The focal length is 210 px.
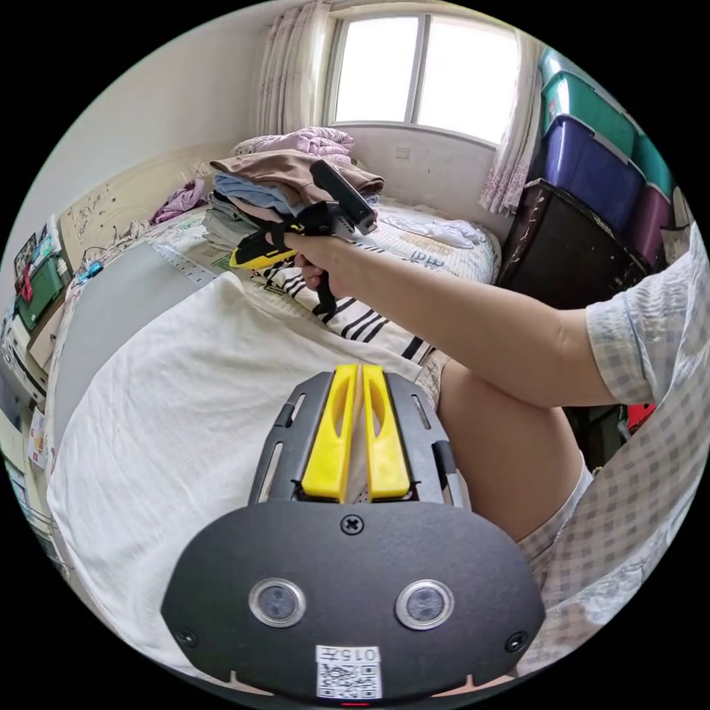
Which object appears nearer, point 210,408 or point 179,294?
point 210,408

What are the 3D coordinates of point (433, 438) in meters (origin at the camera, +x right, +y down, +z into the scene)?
(0.029, 0.030, 0.076)

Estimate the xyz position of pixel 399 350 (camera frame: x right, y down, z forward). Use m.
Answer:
(0.054, -0.014, 0.271)

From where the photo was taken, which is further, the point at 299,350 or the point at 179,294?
the point at 179,294

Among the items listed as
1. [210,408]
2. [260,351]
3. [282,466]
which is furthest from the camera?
[260,351]

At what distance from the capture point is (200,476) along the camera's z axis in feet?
0.443

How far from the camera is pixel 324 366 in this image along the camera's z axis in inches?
9.27

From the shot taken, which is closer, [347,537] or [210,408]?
[347,537]

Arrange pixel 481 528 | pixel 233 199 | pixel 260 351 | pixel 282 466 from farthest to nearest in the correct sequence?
pixel 233 199
pixel 260 351
pixel 282 466
pixel 481 528

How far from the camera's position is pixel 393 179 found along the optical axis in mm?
1120

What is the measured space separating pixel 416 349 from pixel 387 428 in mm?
209

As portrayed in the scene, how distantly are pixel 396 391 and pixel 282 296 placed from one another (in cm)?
30.8

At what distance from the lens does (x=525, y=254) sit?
59.3 centimetres

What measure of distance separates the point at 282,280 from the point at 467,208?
1361mm

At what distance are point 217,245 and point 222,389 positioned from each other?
1.769ft

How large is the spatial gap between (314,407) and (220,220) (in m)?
0.687

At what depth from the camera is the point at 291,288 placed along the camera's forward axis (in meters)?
0.331

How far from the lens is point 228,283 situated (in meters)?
0.291

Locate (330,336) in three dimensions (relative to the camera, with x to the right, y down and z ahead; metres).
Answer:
(-0.037, -0.033, 0.276)

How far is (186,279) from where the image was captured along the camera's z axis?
1.182ft

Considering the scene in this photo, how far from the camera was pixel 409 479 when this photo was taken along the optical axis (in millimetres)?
63

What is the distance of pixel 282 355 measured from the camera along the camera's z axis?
0.235 meters
